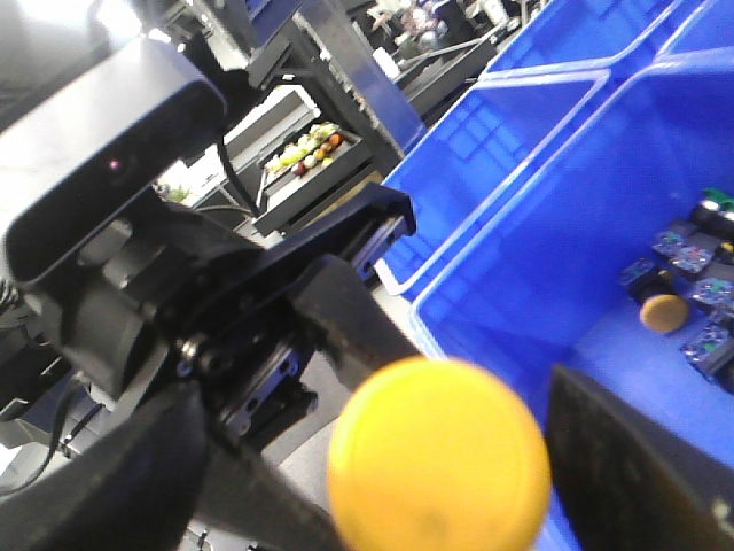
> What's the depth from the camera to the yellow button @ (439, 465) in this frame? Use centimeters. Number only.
9.8
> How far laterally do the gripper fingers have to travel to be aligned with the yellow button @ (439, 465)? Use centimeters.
1.1 right
